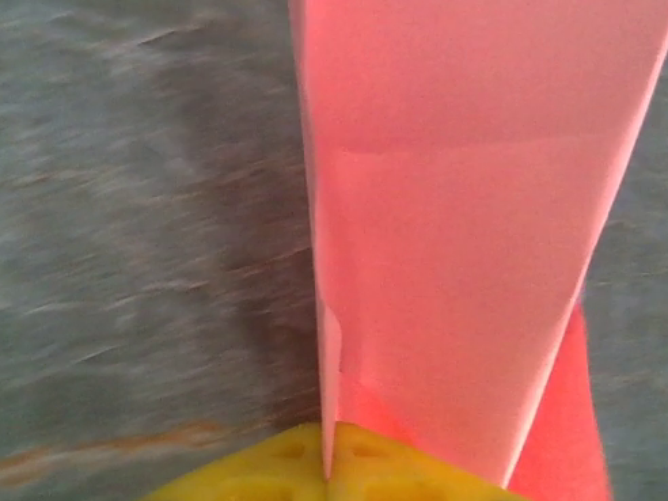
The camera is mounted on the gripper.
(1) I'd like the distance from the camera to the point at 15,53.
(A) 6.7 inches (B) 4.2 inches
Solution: B
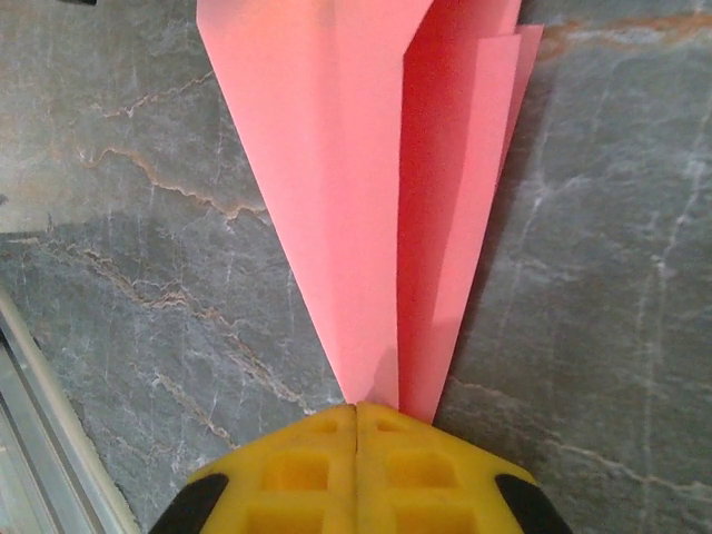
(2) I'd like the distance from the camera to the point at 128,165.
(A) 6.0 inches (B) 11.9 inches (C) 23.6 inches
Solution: A
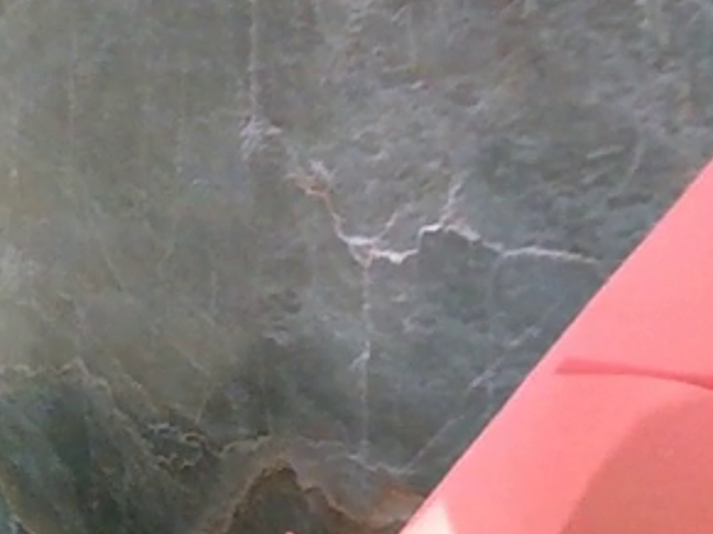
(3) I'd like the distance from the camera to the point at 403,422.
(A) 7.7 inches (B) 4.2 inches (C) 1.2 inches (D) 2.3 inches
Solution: B
